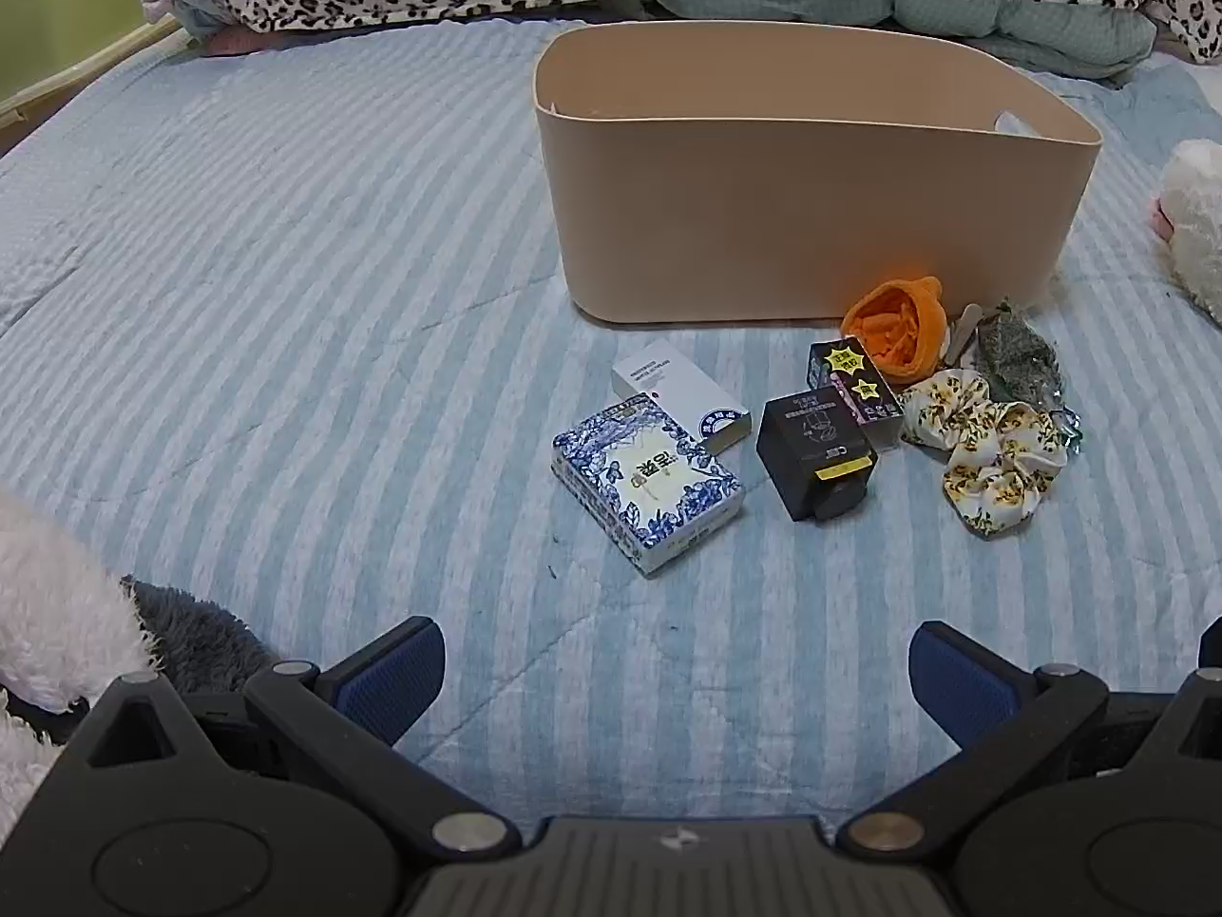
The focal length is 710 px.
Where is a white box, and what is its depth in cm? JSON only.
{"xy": [678, 396], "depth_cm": 30.4}
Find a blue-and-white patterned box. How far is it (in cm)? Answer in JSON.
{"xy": [644, 487], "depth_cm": 26.4}
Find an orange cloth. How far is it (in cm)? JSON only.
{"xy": [897, 324], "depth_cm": 33.9}
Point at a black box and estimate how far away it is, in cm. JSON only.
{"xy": [817, 453], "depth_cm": 27.0}
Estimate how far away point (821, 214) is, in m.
0.313
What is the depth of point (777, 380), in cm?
33.3
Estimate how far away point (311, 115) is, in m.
0.557
